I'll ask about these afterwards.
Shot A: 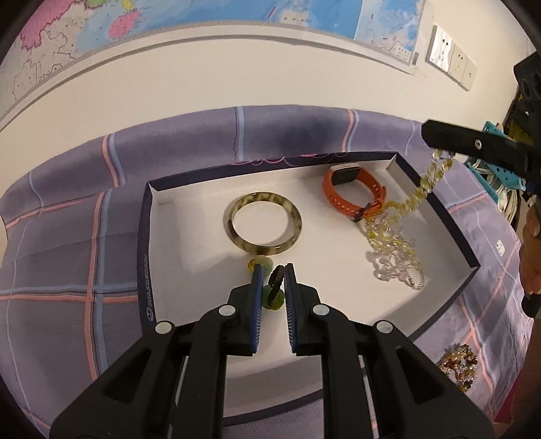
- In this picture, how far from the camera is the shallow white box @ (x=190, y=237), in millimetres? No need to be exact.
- 160 millimetres
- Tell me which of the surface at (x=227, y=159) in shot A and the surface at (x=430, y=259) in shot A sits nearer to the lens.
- The surface at (x=430, y=259) in shot A
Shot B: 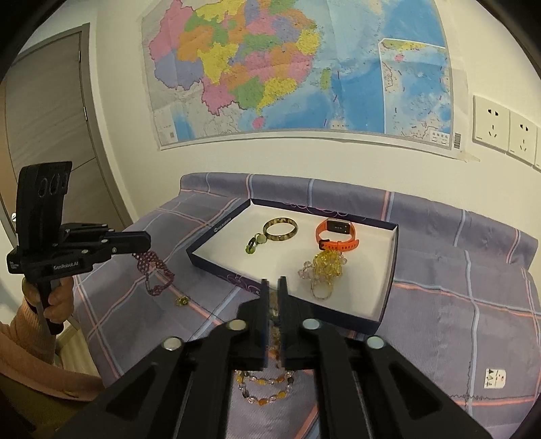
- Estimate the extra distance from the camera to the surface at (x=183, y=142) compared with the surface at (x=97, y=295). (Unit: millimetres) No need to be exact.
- 325 millimetres
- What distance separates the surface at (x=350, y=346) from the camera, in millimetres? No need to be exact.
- 70 millimetres
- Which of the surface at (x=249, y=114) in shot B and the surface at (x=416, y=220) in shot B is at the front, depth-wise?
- The surface at (x=416, y=220) in shot B
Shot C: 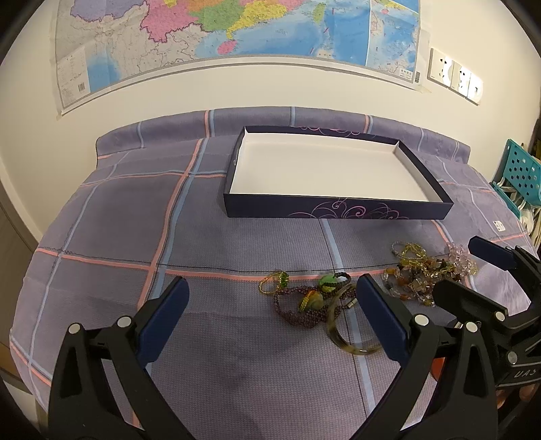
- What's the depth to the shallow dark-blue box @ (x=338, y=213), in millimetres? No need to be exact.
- 213 millimetres
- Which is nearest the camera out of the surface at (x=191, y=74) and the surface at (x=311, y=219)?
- The surface at (x=311, y=219)
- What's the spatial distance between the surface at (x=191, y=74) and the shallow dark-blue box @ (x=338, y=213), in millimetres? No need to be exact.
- 379 millimetres
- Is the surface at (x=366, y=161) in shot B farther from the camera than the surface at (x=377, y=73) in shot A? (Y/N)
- Y
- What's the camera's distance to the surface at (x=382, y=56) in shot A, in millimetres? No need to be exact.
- 207 millimetres
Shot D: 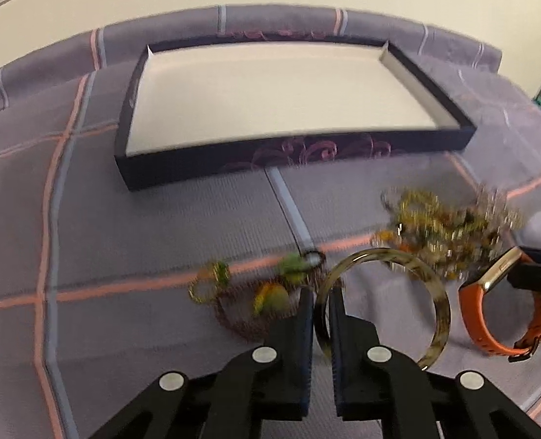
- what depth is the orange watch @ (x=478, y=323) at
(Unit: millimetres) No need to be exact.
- 118 millimetres
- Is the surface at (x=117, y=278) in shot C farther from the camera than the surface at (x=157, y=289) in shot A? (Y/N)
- Y
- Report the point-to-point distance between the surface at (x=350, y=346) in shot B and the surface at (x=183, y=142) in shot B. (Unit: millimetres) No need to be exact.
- 726 millimetres
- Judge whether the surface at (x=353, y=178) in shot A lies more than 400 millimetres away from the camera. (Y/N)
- N
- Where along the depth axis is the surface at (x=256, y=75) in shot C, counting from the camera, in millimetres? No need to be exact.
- 333 millimetres
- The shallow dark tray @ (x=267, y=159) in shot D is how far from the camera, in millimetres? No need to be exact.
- 202 millimetres
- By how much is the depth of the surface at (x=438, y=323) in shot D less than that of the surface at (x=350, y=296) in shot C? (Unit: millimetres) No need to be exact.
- 41 millimetres
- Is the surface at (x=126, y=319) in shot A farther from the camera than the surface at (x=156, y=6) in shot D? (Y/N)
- N
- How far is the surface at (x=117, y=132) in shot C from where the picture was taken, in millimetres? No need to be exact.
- 358 millimetres
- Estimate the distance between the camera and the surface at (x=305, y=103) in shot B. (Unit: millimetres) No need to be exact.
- 350 millimetres
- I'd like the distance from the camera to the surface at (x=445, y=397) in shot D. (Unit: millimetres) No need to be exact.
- 59 millimetres
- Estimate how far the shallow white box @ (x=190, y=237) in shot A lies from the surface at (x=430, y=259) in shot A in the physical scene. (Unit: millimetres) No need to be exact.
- 239 millimetres
